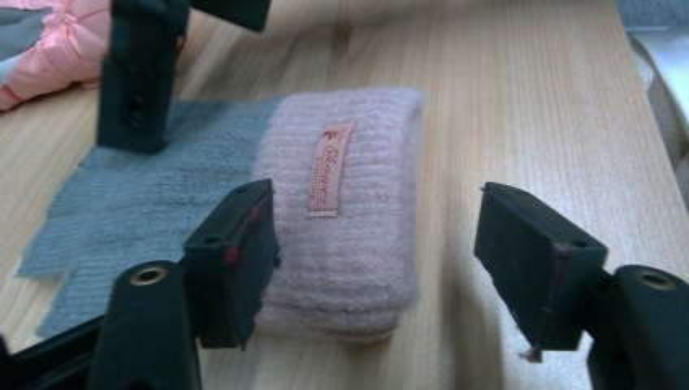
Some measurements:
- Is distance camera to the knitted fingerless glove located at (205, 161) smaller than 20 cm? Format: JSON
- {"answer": true}
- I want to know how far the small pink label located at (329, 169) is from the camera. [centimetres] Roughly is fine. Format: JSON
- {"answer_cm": 12}
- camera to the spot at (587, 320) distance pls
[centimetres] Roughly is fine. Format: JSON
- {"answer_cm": 7}
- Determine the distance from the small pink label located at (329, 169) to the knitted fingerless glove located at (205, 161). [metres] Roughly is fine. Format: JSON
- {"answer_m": 0.05}
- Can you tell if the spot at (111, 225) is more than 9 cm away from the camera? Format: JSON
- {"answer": true}
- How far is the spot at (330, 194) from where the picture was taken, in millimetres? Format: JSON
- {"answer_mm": 116}
